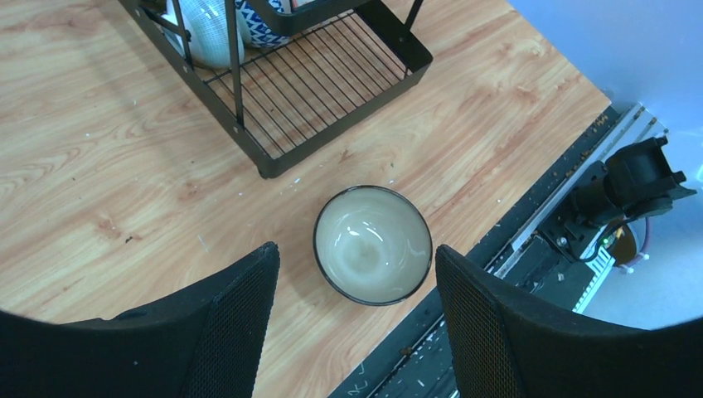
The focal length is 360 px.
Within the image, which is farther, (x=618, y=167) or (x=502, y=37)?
(x=502, y=37)

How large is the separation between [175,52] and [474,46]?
482mm

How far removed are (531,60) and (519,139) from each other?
191 mm

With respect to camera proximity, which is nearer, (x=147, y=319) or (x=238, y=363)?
(x=147, y=319)

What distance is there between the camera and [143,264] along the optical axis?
37.1cm

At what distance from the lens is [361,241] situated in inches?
16.98

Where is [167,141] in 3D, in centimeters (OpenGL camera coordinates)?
(-22.9, 7.3, -42.6)

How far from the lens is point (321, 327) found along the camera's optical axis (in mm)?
393

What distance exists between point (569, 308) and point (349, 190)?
342mm

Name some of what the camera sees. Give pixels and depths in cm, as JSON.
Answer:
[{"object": "black rail", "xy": [530, 240], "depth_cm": 50.8}]

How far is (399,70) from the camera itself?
560mm

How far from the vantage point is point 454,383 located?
407 mm

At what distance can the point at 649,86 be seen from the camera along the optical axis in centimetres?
66.2

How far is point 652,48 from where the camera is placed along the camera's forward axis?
2.032ft

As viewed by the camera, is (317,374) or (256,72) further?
(256,72)

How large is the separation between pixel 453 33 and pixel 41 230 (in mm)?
647

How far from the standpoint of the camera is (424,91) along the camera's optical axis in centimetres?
56.0

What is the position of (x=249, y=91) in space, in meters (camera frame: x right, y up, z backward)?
(-0.146, 0.150, -0.481)
